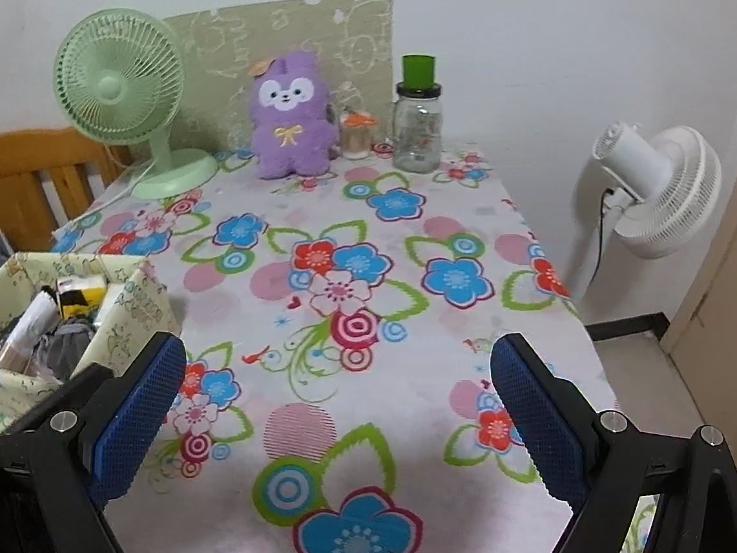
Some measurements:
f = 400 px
1. I need the green desk fan at the purple plush toy. Do I move it left or right in the picture?
right
2. Horizontal position check: is the purple plush toy right or left of the pale yellow cartoon-print fabric bin @ (141,313) in the image?
right
3. Camera-relative depth: does the green desk fan move closer or farther to get to the pale yellow cartoon-print fabric bin @ (141,313)?
closer
